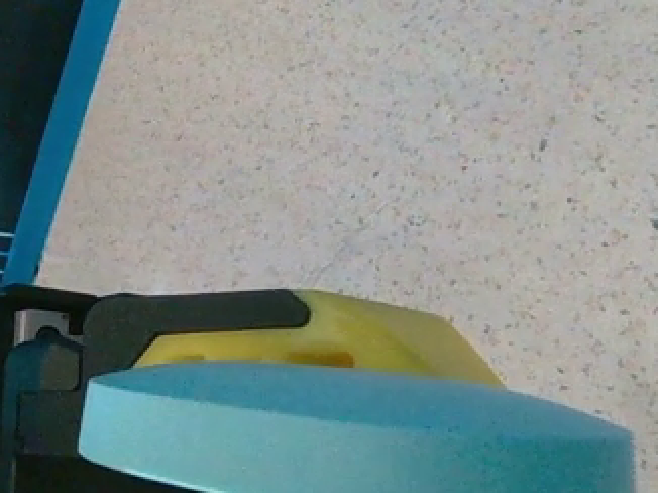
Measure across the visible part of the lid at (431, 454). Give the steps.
Real span ~ 5.3 cm
Opposite edges: (82, 418), (634, 475)
Span in the image = sqrt((634 - 82)**2 + (475 - 418)**2) = 555 px
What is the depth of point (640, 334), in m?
0.33
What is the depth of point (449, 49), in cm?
40.9
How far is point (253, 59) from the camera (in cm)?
51.8
